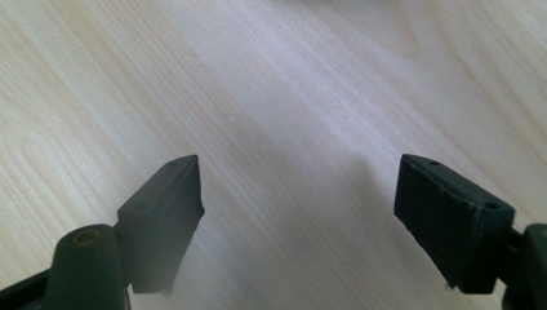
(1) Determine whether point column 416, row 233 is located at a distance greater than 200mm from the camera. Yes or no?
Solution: no
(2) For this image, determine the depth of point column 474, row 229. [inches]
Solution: about 2.6in
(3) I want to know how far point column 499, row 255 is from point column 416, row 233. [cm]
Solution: about 2.3cm
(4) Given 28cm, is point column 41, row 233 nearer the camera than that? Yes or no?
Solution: yes
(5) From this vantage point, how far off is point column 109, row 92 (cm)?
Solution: about 13.6cm
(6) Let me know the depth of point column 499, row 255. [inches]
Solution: about 2.6in
